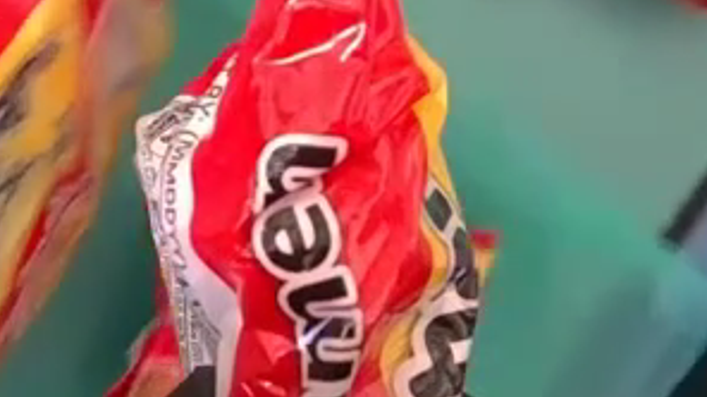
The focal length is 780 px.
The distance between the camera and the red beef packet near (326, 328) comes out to 7.1 cm.
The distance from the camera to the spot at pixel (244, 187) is 7.5 cm.
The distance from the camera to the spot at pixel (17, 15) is 12.7 cm.
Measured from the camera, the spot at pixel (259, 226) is 7.3 cm away.
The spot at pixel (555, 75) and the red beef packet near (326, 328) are 23.1 cm apart.
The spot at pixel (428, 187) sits 8.0 cm from the camera.
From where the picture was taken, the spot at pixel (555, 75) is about 28.5 cm away.
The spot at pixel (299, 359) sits 7.1 cm from the camera.
